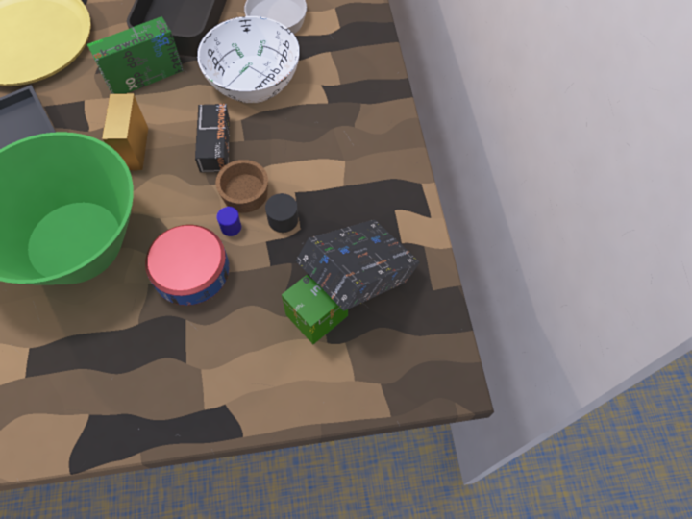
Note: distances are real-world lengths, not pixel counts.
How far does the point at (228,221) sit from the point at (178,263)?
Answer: 0.074 m
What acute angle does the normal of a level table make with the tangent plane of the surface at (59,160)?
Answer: 24°
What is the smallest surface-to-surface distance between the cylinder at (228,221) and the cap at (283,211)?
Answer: 0.031 m
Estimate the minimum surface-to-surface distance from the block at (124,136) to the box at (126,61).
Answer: 0.054 m
